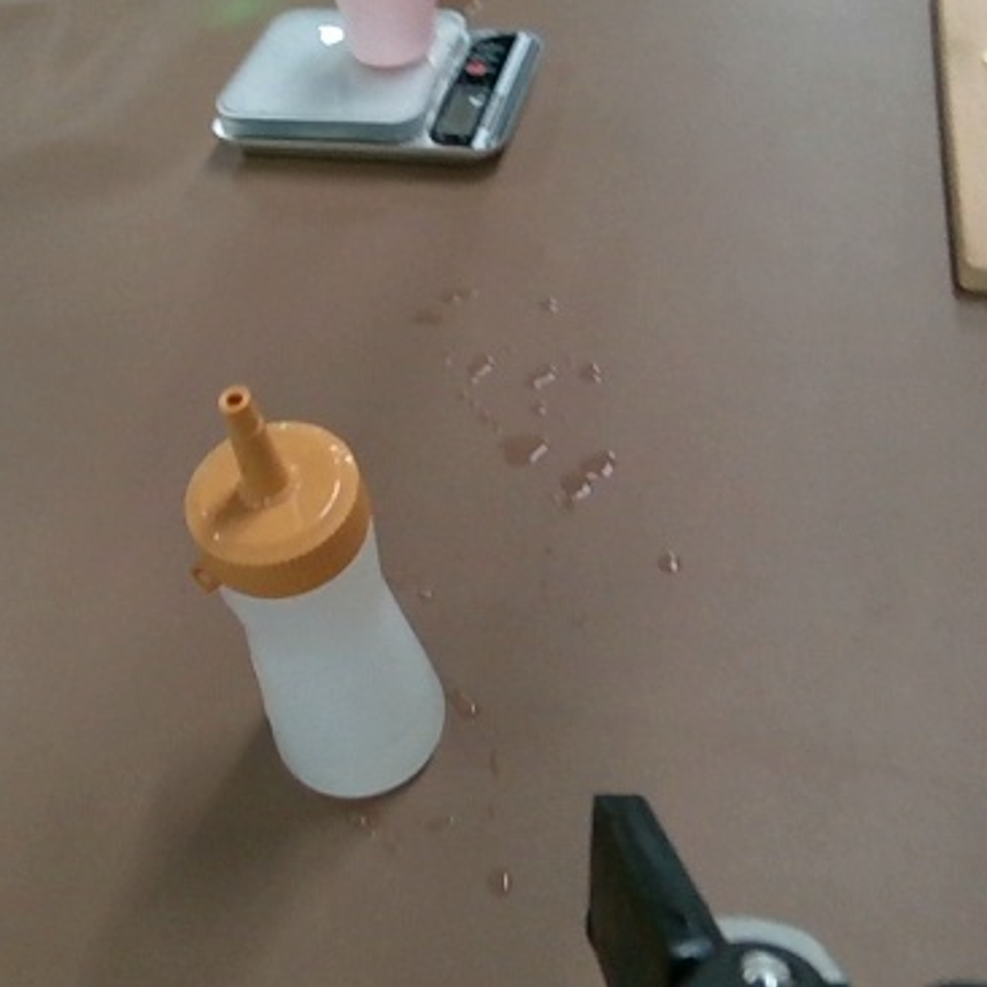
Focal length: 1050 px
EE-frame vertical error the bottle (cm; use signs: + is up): +2.0
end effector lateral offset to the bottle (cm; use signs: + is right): -1.0
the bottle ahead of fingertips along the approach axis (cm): 13.0
